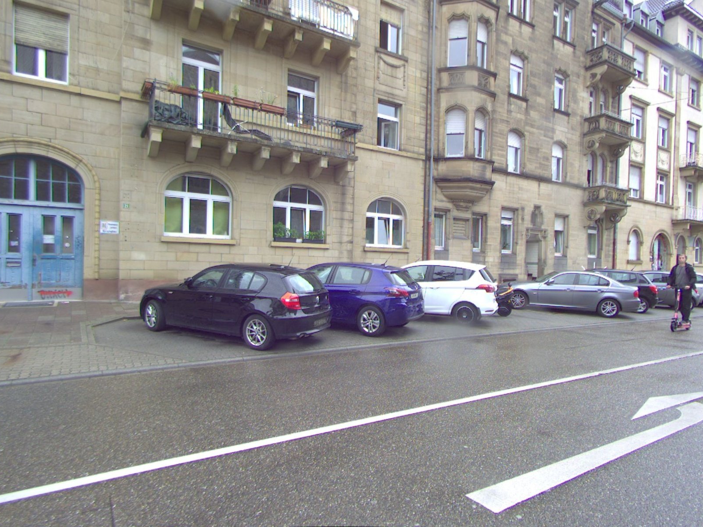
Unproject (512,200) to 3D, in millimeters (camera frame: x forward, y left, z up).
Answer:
(21094, -7758, 2927)

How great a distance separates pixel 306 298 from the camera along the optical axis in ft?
25.2

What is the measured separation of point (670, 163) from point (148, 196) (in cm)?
3331

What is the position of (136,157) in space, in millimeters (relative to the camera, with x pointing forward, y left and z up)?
(11813, 5923, 2787)

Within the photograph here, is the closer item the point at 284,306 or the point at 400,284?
the point at 284,306

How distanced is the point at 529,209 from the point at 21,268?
2166 centimetres

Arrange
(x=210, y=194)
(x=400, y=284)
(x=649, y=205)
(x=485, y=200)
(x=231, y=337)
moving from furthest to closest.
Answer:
(x=649, y=205) > (x=485, y=200) > (x=210, y=194) > (x=400, y=284) > (x=231, y=337)

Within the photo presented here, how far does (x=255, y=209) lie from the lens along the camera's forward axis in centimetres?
1371

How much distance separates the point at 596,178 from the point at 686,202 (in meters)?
9.14

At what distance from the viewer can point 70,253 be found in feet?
38.0

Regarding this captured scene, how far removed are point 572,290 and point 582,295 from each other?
0.34m

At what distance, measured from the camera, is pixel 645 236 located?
28.5m

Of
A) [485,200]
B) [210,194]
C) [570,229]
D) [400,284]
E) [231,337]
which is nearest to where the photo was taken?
[231,337]

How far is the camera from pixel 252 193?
13.7m

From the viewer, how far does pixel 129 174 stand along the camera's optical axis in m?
11.7

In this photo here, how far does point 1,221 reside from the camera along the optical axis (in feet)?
35.5

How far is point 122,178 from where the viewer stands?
458 inches

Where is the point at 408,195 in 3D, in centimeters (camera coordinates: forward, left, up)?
(1753, -230, 265)

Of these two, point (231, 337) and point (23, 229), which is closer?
point (231, 337)

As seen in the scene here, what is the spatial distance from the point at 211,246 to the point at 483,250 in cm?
1257

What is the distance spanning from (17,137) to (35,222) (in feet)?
6.79

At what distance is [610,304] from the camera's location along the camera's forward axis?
1429 cm

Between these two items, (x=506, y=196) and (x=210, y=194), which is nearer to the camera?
(x=210, y=194)
